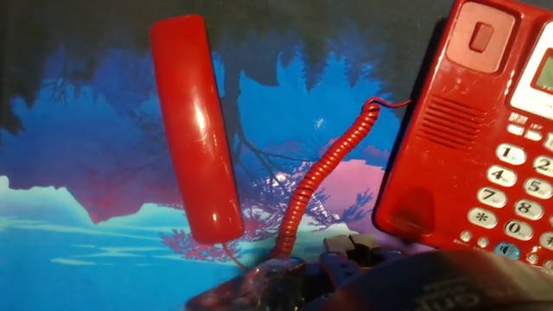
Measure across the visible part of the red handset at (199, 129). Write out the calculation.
True size ≈ 4.8 cm
Endpoints: (165, 136), (223, 125)
Size in the image = sqrt((223 - 165)^2 + (136 - 125)^2) = 59 px
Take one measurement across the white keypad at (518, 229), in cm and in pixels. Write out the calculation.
True size ≈ 2.2 cm
Endpoints: (506, 226), (532, 234)
Size in the image = sqrt((532 - 506)^2 + (234 - 226)^2) = 27 px
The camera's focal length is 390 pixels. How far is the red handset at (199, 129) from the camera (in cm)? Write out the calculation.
Distance from the camera = focal length * true size / size in the image = 390 * 4.8 / 59 = 31.7 cm
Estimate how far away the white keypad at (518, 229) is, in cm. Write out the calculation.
Distance from the camera = focal length * true size / size in the image = 390 * 2.2 / 27 = 31.8 cm
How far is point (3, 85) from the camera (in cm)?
36.2
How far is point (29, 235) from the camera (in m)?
0.360
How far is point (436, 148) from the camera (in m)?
0.316
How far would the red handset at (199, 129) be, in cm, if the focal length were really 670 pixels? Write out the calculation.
Distance from the camera = focal length * true size / size in the image = 670 * 4.8 / 59 = 54.5 cm
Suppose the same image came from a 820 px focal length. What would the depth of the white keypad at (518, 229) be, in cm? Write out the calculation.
Distance from the camera = focal length * true size / size in the image = 820 * 2.2 / 27 = 66.8 cm
